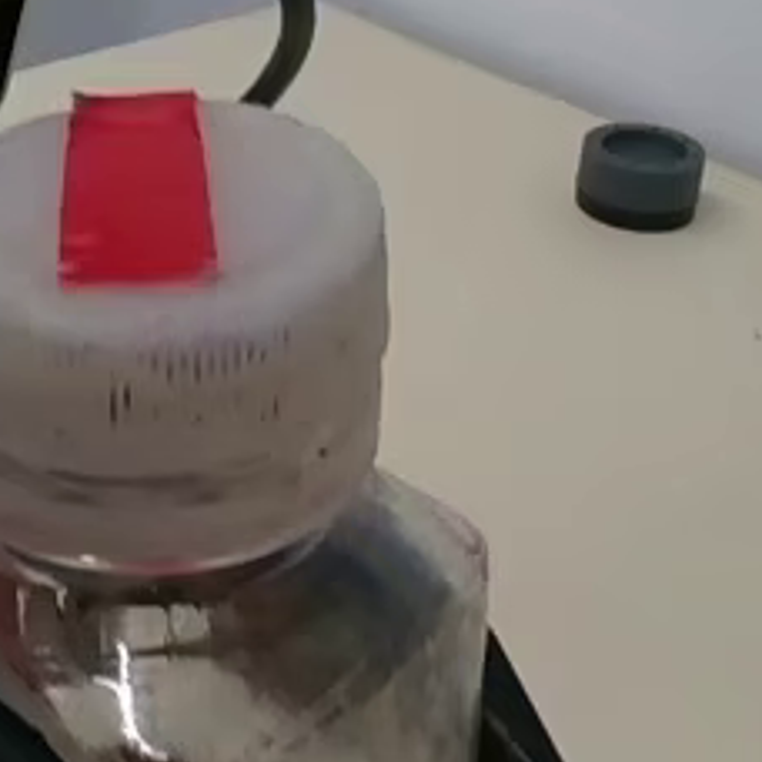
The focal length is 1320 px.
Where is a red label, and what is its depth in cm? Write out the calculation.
Position in the image: (135, 208)
Edge pixels: (62, 192), (209, 187)
Size in the image = sqrt((209 - 62)^2 + (192 - 187)^2) = 147 px
Actual size ≈ 1.2 cm
Depth = focal length * actual size / size in the image = 1320 * 1.2 / 147 = 10.8 cm
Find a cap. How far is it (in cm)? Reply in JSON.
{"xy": [145, 426], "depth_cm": 9.8}
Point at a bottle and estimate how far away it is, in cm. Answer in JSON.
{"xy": [152, 536], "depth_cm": 10.4}
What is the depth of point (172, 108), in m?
0.12
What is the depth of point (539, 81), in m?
0.86
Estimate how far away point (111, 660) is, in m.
0.11
